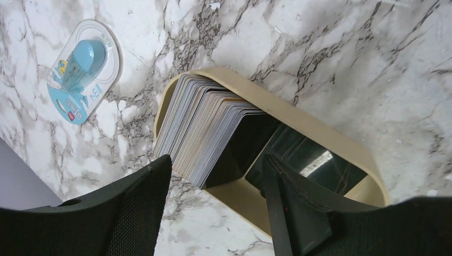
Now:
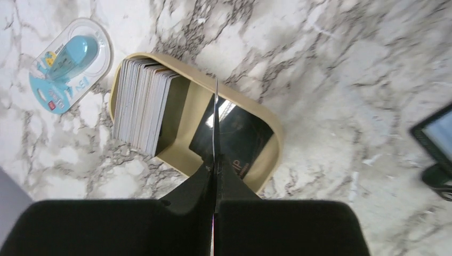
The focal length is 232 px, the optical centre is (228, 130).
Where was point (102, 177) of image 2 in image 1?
hidden
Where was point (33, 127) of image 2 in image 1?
[58, 138]
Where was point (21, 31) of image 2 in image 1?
[35, 41]
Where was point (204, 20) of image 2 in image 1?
[218, 4]
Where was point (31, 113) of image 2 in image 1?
[55, 124]
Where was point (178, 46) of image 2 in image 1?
[191, 40]
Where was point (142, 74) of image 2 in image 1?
moved
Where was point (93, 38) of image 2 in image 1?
[99, 41]
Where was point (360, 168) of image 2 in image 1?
[441, 185]
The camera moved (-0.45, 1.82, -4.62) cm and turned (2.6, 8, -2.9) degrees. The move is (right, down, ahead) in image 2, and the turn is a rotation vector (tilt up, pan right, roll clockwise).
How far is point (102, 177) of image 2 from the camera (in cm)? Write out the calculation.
Same point in image 1: hidden, so can't triangulate
Depth ≈ 35.5 cm
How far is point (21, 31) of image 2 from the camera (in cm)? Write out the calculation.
Same point in image 1: (35, 41)
Lens distortion: small
Without the rotation = (35, 41) rotated by (-2.6, -8, 2.9) degrees = (-17, 30)
Parallax in x = -17 − 21 = -38 px
Pixels from centre = -17 − 228 = -245 px
Depth = (focal length × move right − pixels from centre × move ahead) ÷ parallax = (232 × (-0.45) − (-245) × (-4.62)) ÷ (-38) = (-104.4 − 1131.9) ÷ (-38) = -1236.3 ÷ (-38) = 32.5 cm
